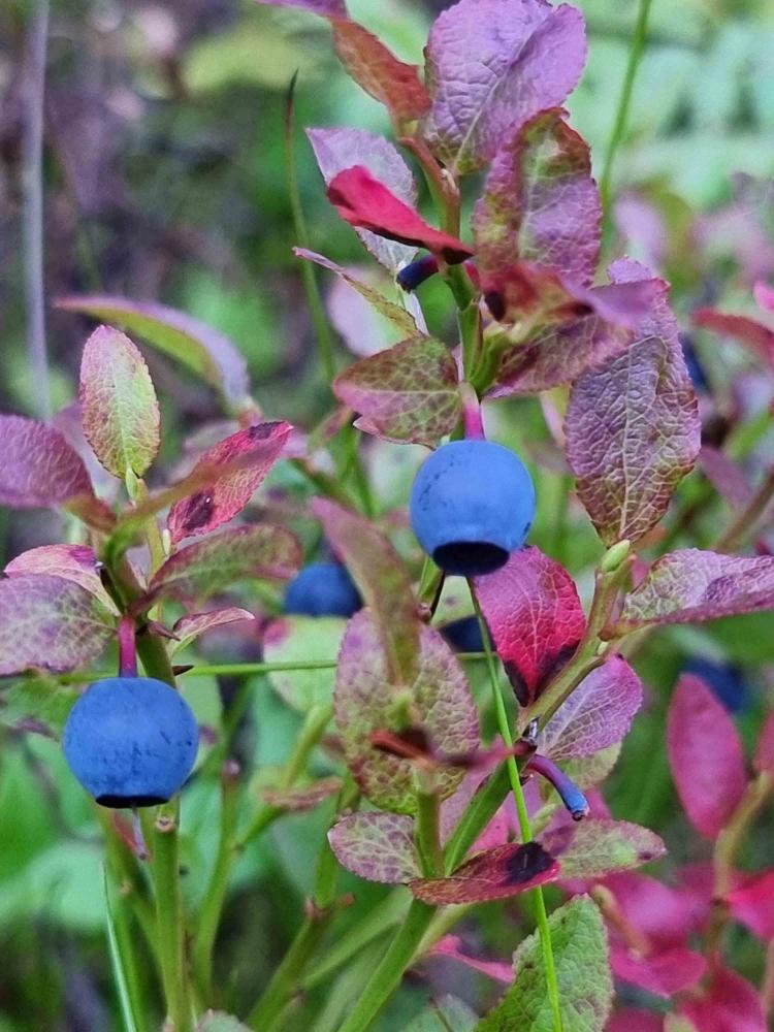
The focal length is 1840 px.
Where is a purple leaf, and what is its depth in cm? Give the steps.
Pixel: (380, 712)
Edges: (365, 611), (413, 811)
Apparent span = sqrt((413 - 365)**2 + (811 - 611)**2) = 206 px
Physical span ~ 1.2 cm
Depth = focal length * physical span / apparent span = 1840 * 1.2 / 206 = 10.7 cm
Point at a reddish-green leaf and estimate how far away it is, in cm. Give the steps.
Pixel: (635, 430)
Edges: (610, 544), (662, 298)
Apparent span = sqrt((662 - 610)**2 + (544 - 298)**2) = 251 px
Physical span ~ 1.6 cm
Depth = focal length * physical span / apparent span = 1840 * 1.6 / 251 = 11.7 cm
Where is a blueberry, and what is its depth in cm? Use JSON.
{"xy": [131, 741], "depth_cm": 10.5}
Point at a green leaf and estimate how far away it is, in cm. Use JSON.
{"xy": [118, 404], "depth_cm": 11.8}
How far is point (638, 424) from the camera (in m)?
0.114
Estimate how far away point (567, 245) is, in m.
0.108
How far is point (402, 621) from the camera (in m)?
0.098
